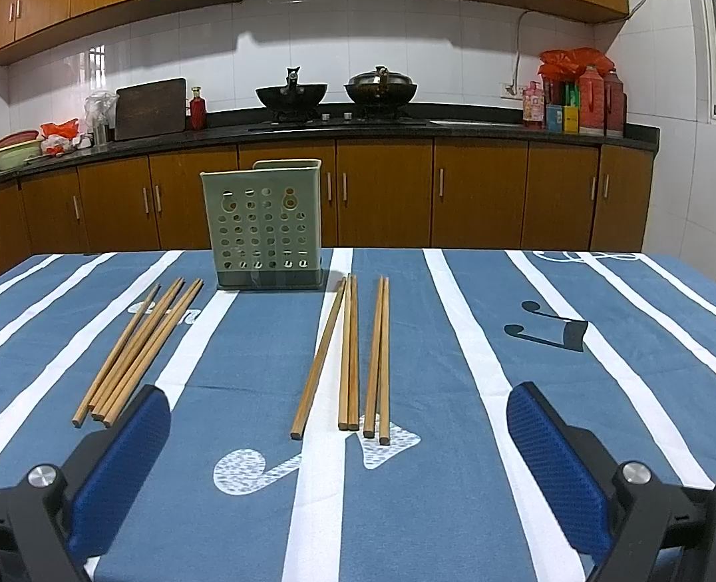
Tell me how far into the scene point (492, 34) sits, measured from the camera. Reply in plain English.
Seen from the camera, point (492, 34) lies at a depth of 1.81 m.

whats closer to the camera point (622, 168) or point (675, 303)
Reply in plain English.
In this photo, of point (622, 168) and point (675, 303), the one closer to the camera is point (675, 303).

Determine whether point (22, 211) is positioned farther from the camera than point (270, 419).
yes

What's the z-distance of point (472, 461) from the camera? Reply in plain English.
Point (472, 461) lies at roughly 0.24 m from the camera.

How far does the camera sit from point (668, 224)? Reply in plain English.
From the look of it, point (668, 224) is 1.53 m from the camera.

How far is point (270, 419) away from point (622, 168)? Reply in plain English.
The straight-line distance between point (270, 419) and point (622, 168) is 1.97 m.

